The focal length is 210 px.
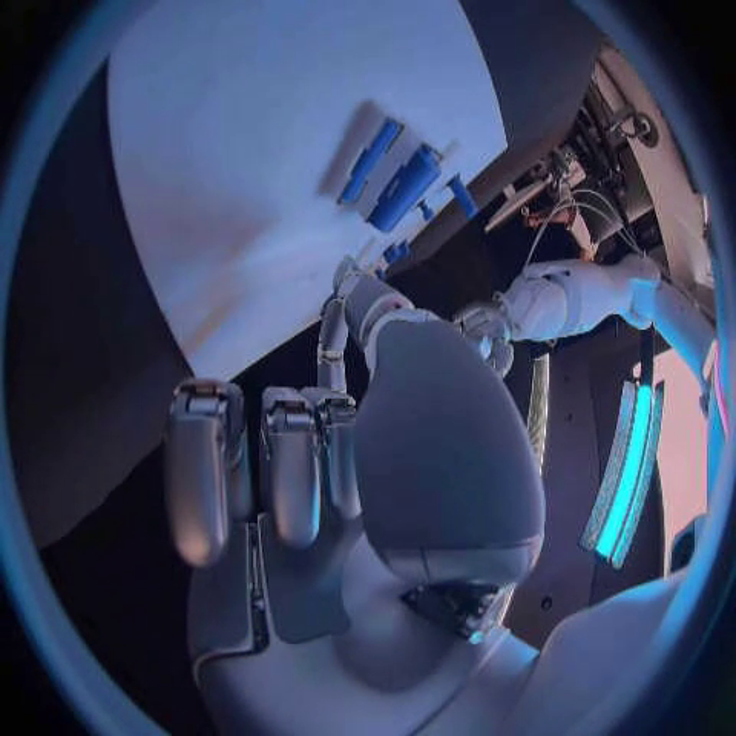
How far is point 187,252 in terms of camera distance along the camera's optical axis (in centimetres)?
8.0

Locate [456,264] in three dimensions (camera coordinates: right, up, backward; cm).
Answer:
(71.9, 62.8, -142.4)

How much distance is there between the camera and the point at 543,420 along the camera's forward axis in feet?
5.430

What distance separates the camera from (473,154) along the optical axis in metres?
0.172

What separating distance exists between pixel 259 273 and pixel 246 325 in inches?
2.86

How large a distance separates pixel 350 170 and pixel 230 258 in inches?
3.54

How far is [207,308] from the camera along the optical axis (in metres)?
0.131

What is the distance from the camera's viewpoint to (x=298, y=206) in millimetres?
116

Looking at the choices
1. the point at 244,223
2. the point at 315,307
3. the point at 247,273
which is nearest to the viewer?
the point at 244,223

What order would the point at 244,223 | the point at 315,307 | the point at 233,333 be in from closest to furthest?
the point at 244,223, the point at 233,333, the point at 315,307

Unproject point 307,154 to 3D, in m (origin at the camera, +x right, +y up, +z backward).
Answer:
(-0.029, 0.090, -0.085)

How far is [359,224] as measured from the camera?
19.0 centimetres

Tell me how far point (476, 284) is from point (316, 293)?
1.706 m

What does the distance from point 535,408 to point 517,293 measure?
7.614 feet

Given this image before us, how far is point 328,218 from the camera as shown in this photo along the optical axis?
15.1 cm

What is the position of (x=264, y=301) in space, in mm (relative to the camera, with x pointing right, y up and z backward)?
(-100, 53, -192)

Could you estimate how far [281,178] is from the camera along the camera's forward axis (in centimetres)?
8.9

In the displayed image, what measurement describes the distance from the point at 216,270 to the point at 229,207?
42 mm

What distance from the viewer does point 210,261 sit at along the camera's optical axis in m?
0.099

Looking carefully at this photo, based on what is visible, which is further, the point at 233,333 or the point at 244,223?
the point at 233,333

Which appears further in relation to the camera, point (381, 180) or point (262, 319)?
point (262, 319)

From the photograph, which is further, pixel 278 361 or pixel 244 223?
pixel 278 361

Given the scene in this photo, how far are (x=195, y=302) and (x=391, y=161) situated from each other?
6.08 inches
